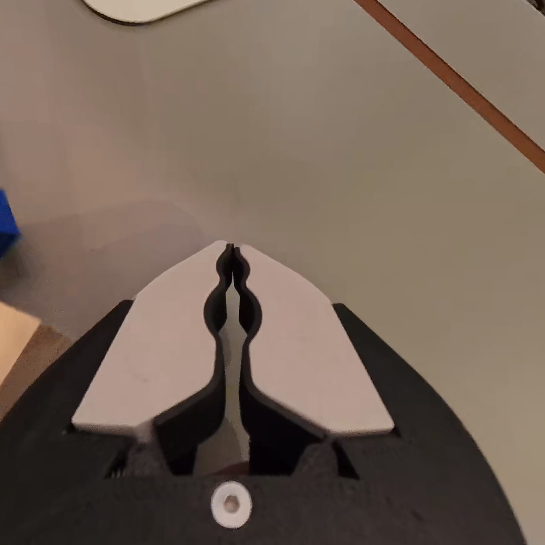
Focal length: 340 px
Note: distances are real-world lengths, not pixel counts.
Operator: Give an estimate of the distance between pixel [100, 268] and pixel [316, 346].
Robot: 11.4 centimetres
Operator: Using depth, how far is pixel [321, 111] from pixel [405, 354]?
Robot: 15.6 centimetres
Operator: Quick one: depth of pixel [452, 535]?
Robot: 5.1 centimetres
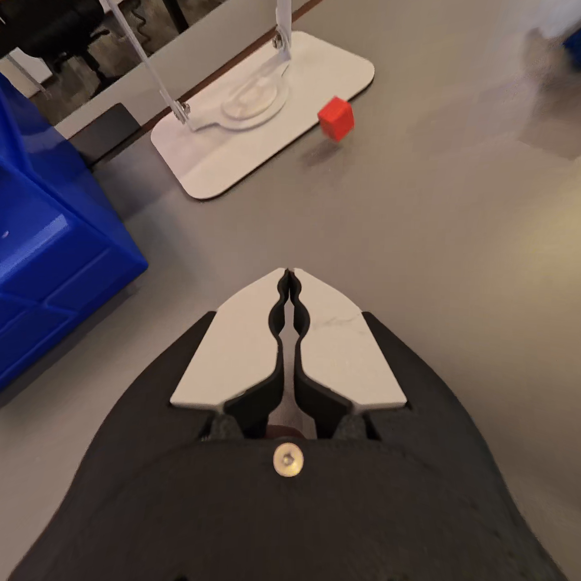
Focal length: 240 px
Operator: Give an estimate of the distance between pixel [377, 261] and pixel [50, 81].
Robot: 411.9 centimetres
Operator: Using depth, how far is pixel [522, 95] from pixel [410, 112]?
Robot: 8.0 centimetres
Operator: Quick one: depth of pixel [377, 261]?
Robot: 17.2 centimetres
